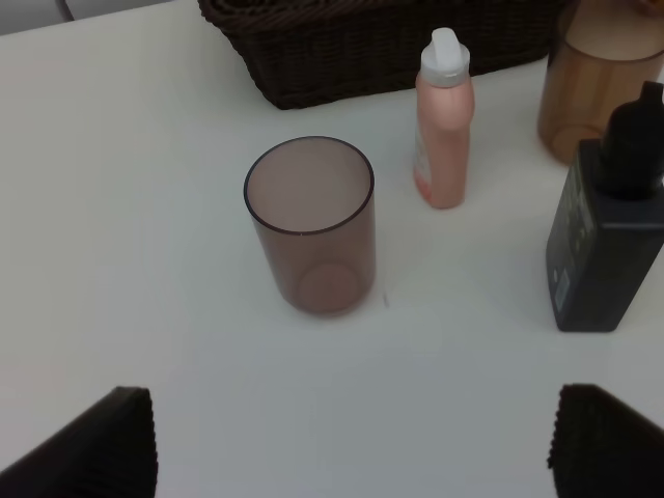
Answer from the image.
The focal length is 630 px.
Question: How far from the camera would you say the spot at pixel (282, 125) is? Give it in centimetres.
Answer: 49.5 centimetres

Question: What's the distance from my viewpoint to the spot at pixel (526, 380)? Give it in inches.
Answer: 14.1 inches

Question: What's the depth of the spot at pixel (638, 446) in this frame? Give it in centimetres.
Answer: 8.9 centimetres

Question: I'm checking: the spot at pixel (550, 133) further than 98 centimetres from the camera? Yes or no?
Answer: No

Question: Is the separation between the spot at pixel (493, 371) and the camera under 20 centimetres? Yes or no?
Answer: No

